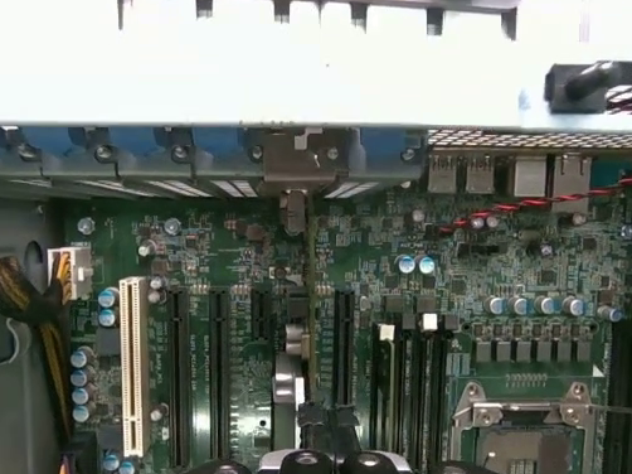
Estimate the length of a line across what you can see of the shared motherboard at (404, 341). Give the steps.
Real span ≈ 27.5 cm
Edges: (72, 338), (612, 343)
Span in pixels = √((612 − 72)² + (343 − 338)²) = 540 px
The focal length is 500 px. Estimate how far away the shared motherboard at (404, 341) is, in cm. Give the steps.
Depth = focal length × real span ÷ span in pixels = 500 × 27.5 ÷ 540 = 25.5 cm
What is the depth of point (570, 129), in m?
0.096
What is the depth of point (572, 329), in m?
0.252
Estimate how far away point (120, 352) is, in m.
0.241
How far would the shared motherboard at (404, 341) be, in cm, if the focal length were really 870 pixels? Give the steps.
Depth = focal length × real span ÷ span in pixels = 870 × 27.5 ÷ 540 = 44.3 cm
